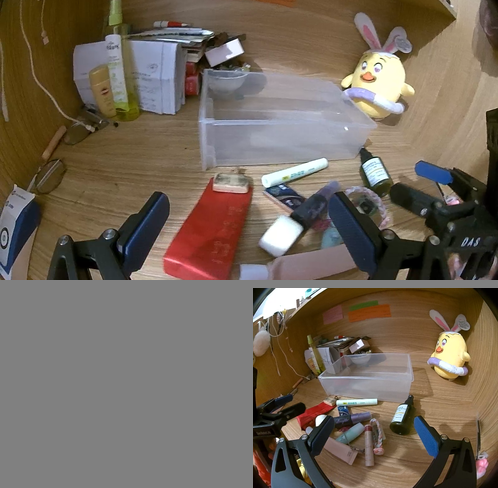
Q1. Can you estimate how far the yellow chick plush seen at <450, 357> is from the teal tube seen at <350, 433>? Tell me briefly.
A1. The distance is about 339 mm.

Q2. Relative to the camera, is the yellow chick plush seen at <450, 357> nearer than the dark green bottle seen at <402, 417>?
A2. No.

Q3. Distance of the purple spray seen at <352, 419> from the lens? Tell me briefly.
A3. Roughly 191 mm.

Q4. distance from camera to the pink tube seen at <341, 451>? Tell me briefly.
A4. 137 mm.

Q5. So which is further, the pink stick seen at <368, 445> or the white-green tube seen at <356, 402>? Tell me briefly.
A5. Farther: the white-green tube

